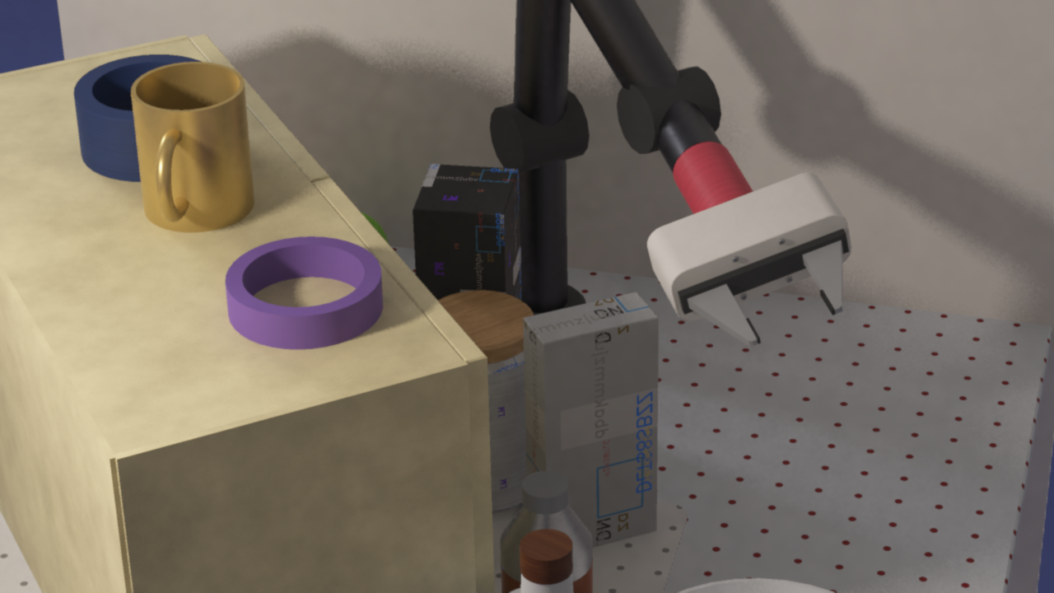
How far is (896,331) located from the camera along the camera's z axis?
6.793ft

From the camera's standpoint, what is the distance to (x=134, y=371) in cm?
154.2

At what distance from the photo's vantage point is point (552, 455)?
5.804 ft

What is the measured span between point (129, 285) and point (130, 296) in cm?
1.4

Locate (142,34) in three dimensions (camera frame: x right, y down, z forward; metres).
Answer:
(-0.325, -0.222, 2.160)

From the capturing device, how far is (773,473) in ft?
6.247

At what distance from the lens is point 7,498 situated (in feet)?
6.007

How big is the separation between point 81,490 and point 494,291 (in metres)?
0.411

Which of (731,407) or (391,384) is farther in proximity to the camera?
(731,407)

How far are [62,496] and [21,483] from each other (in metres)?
0.143

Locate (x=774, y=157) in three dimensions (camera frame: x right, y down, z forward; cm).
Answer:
(20.0, -11.2, 206.2)

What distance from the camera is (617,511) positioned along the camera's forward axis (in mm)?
1817

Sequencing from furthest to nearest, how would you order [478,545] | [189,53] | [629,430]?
[189,53], [629,430], [478,545]

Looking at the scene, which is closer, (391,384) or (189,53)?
(391,384)

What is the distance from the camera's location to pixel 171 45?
193.0 cm

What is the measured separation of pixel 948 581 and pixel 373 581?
0.439 m

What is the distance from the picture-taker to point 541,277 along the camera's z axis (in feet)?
6.631
